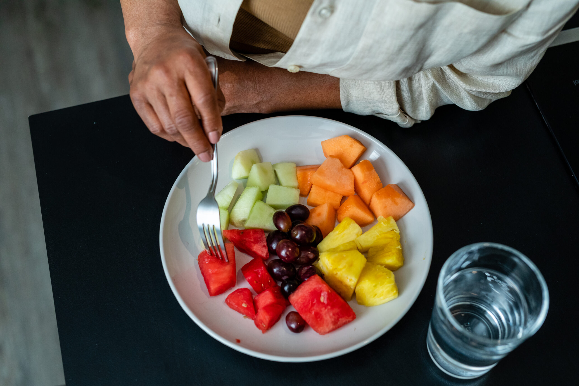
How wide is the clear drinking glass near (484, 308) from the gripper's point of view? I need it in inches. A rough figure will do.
4

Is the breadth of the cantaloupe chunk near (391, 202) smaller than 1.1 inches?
no

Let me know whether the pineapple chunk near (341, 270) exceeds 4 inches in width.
no

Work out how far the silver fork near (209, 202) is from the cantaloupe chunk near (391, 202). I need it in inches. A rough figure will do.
7

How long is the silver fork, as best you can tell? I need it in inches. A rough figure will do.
8

